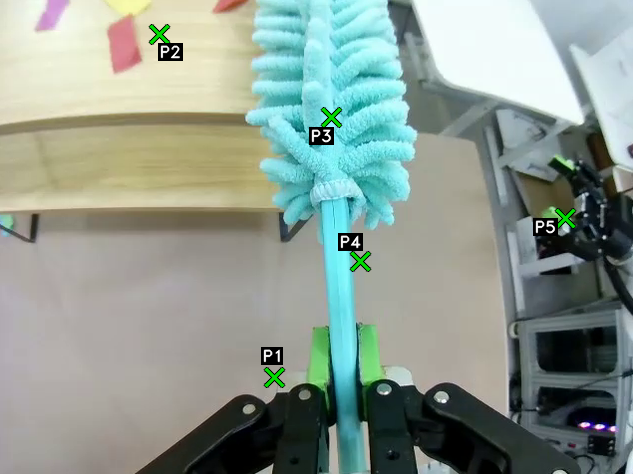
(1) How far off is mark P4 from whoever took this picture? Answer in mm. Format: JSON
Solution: {"result_mm": 567}
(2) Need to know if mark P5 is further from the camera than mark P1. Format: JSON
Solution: {"result": false}
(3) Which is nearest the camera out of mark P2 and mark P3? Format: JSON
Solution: {"result": "mark P3"}
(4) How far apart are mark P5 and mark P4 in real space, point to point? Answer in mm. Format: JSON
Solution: {"result_mm": 314}
